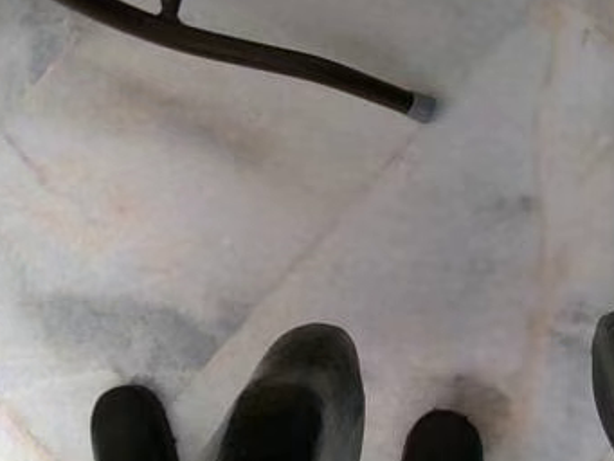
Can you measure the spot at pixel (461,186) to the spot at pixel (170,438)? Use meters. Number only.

0.349

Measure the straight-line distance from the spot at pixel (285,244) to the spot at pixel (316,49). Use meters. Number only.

0.187

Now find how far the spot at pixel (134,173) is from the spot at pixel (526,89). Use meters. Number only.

0.378

